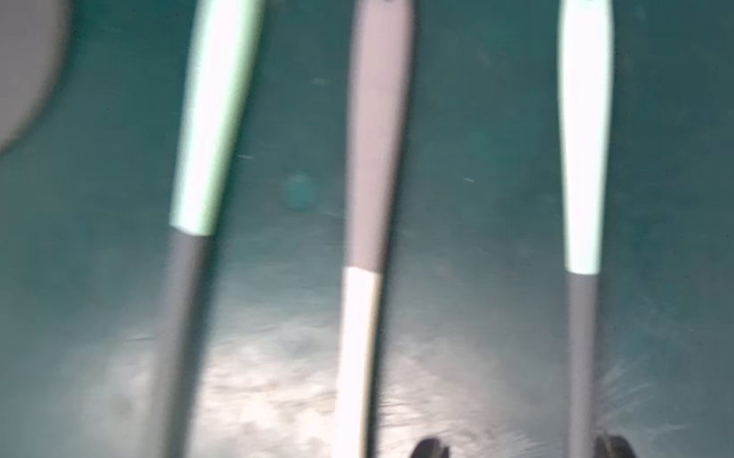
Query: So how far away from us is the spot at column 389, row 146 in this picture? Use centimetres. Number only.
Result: 23.8
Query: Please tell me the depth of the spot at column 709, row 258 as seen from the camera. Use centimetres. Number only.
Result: 21.6
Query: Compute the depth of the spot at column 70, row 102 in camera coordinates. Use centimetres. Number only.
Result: 28.6
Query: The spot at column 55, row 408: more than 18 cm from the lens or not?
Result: Yes.
